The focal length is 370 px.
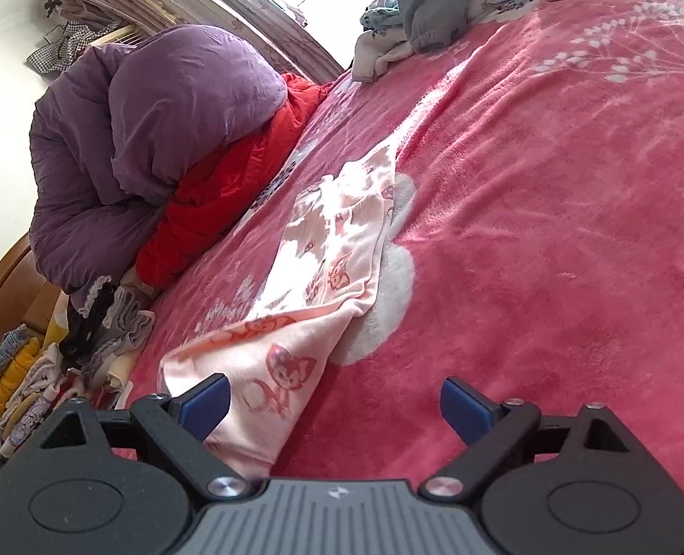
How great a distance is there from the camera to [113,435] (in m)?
0.077

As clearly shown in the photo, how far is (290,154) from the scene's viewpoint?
2.557ft

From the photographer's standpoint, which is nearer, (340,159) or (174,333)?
(340,159)

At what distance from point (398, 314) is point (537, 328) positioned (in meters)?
0.098

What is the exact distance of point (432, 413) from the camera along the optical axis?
0.585 feet

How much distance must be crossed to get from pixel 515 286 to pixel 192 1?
2.392m

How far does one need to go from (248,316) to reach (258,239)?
6.49 inches

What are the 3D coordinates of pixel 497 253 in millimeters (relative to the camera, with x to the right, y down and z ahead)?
(92, -15, 207)

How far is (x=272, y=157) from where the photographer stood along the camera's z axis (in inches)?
29.53

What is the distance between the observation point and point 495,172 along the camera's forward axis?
25.1 centimetres

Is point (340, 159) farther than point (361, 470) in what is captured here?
Yes

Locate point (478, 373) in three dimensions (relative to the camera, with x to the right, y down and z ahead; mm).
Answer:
(69, 48, 173)

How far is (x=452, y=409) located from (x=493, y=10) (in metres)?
0.673

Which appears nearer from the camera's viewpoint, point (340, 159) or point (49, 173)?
point (340, 159)

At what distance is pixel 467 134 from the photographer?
0.294 m

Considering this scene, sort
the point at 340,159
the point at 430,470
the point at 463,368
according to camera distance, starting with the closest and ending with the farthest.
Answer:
the point at 430,470, the point at 463,368, the point at 340,159

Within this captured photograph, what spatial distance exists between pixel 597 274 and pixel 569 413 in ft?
0.230

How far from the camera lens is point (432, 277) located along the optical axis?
237 mm

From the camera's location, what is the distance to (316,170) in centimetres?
52.8

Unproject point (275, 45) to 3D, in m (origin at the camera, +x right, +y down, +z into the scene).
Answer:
(-0.388, -1.403, 1.891)

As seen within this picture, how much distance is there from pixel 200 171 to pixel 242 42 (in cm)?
37.4

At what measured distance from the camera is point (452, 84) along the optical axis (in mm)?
360

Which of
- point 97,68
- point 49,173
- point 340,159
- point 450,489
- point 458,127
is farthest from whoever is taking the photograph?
point 49,173
